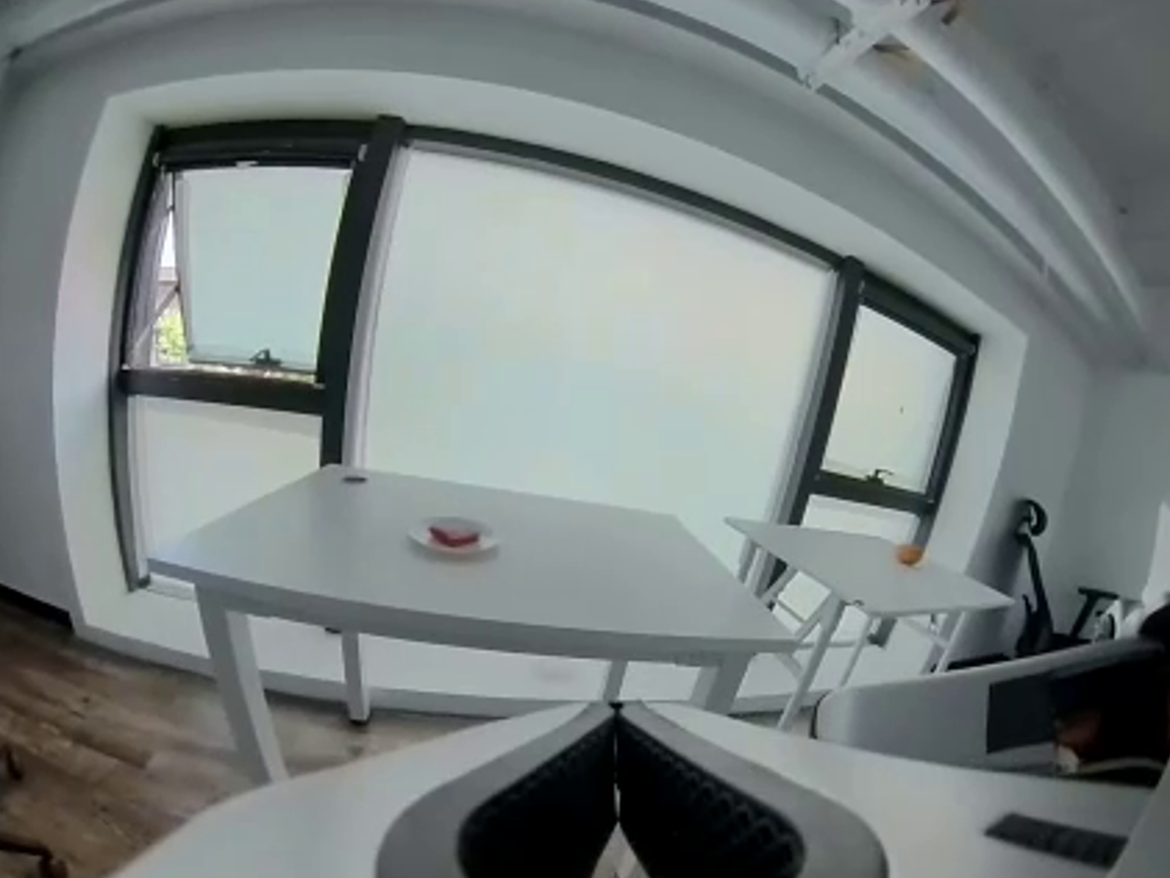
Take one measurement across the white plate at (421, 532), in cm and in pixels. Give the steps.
Real size ≈ 13.2 cm
Edge pixels: (412, 537), (496, 537)
Size in pixels = 496 - 412 = 84 px
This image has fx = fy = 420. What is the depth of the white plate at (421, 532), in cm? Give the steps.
Distance = focal length × real size / size in pixels = 420 × 13.2 / 84 = 66.0 cm
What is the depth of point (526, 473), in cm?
132.9
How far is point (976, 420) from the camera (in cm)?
158.5
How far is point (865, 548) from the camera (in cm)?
119.9
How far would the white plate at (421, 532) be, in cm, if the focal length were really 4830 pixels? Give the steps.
Distance = focal length × real size / size in pixels = 4830 × 13.2 / 84 = 759.0 cm
